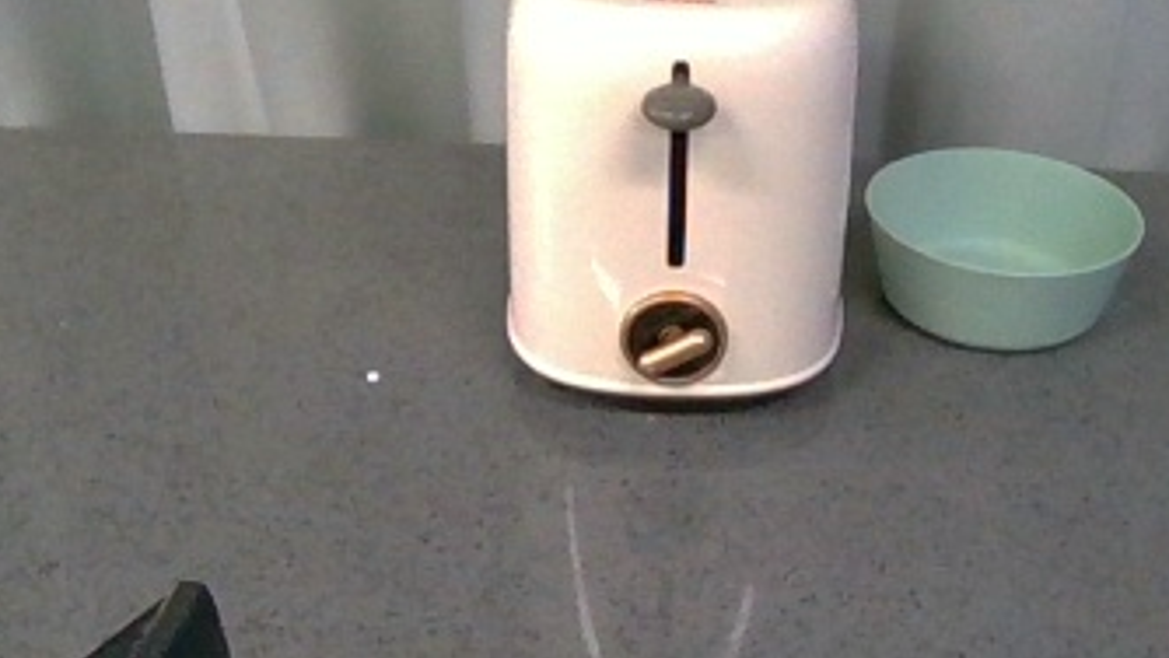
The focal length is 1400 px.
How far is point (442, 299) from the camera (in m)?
0.634
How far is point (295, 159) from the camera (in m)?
0.768
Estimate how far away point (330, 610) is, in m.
0.458
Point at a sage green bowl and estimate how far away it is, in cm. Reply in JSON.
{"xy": [964, 222], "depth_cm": 67.1}
